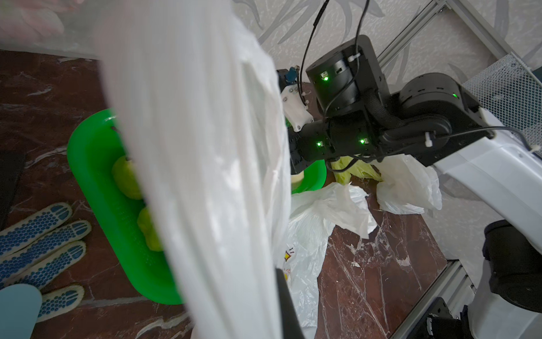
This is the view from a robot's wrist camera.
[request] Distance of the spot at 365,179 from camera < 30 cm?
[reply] No
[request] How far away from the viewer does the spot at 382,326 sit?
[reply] 44 cm
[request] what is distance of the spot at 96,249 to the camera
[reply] 28 cm
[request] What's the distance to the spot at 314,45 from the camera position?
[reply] 62 cm
